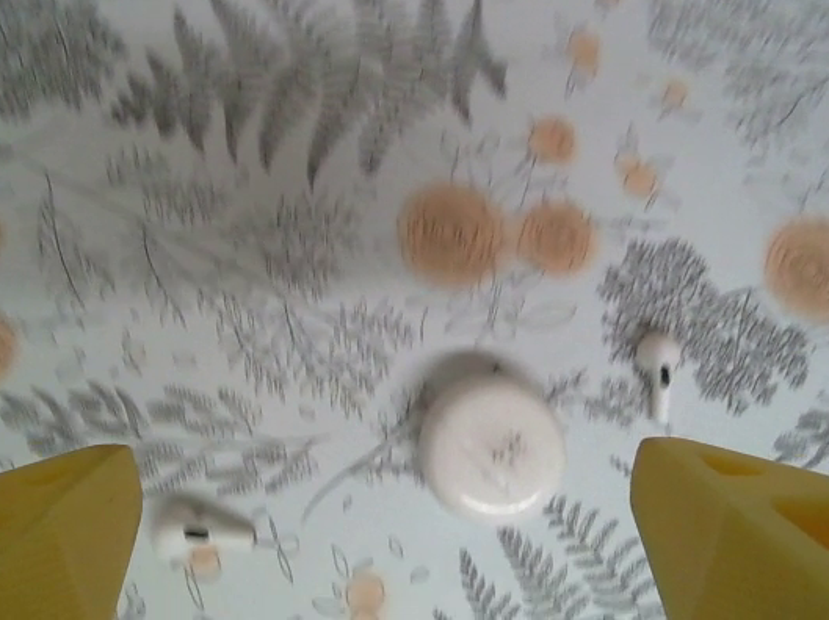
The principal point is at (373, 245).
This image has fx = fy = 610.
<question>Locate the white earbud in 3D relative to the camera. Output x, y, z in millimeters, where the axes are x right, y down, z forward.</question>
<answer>(-57, 93, 197)</answer>
